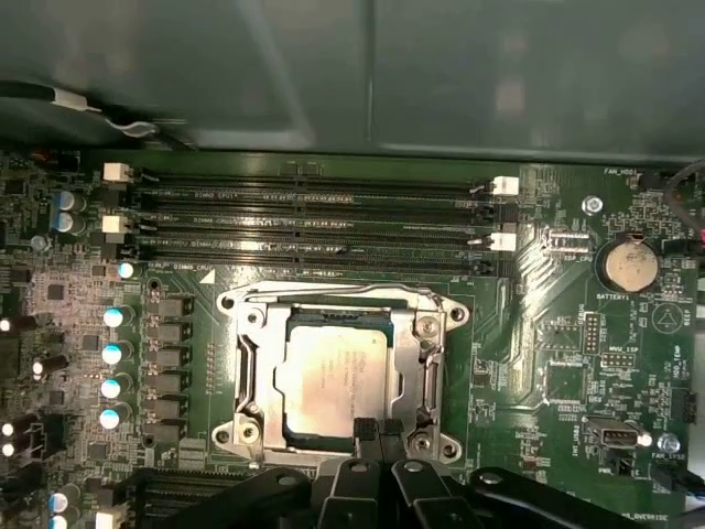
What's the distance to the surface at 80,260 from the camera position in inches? 7.2 inches
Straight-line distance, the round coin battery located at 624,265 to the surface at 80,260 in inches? 8.7 inches
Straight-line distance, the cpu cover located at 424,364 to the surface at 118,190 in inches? 5.3 inches
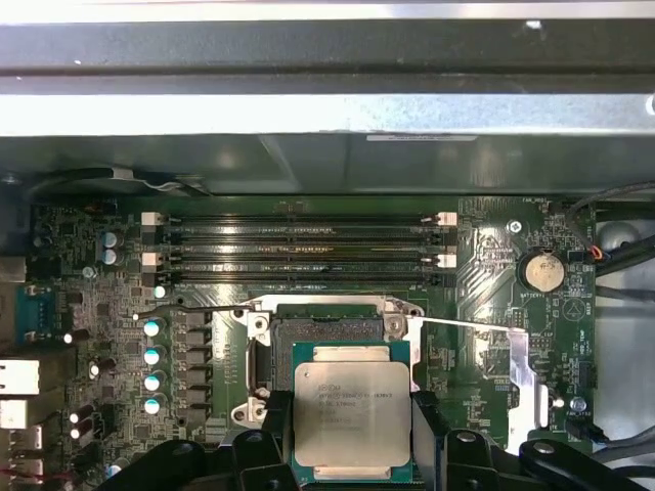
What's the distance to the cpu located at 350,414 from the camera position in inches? 5.9 inches
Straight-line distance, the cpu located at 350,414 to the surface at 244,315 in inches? 3.5 inches
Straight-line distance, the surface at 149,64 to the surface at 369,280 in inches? 6.4 inches
